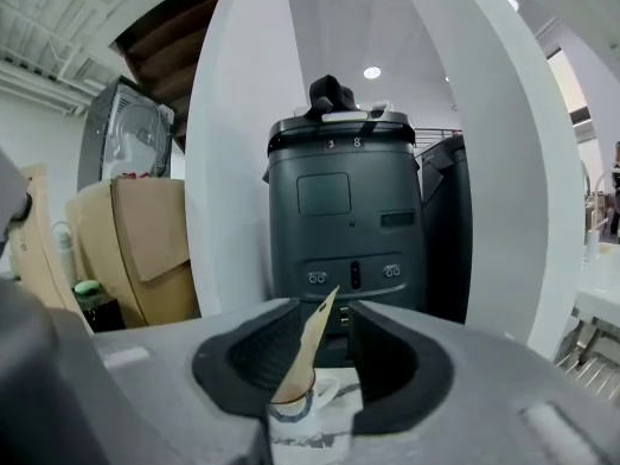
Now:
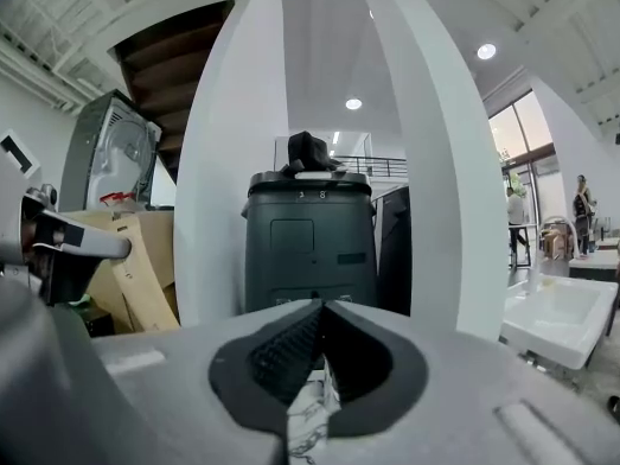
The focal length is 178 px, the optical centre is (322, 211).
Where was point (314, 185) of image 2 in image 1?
[346, 131]
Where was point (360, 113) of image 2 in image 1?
[380, 81]
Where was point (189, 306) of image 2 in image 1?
[207, 287]
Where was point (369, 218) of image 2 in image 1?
[413, 171]
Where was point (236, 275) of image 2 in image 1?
[262, 251]
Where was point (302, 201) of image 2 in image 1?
[333, 151]
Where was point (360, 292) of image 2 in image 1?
[410, 261]
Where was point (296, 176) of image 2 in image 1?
[324, 117]
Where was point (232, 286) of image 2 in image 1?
[259, 262]
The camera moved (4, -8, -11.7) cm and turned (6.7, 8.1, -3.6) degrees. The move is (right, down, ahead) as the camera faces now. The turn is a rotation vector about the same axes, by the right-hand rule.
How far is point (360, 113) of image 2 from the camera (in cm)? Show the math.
In image 1: (380, 81)
Lens distortion: too large to triangulate
Depth ≈ 593.2 cm
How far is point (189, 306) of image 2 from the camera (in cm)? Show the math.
In image 1: (207, 287)
Lens distortion: too large to triangulate
Depth ≈ 50.6 cm
